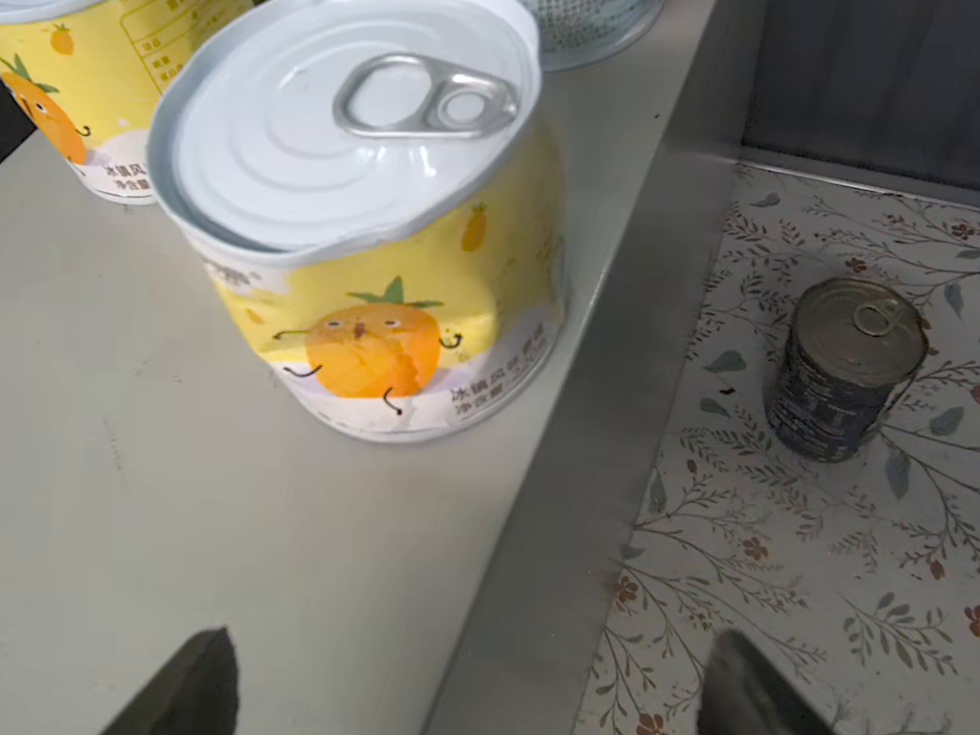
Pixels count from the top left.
(1) the dark-blue can located at (848, 370) less than 0.2 m from the end effector fingertips
True or false?
Solution: false
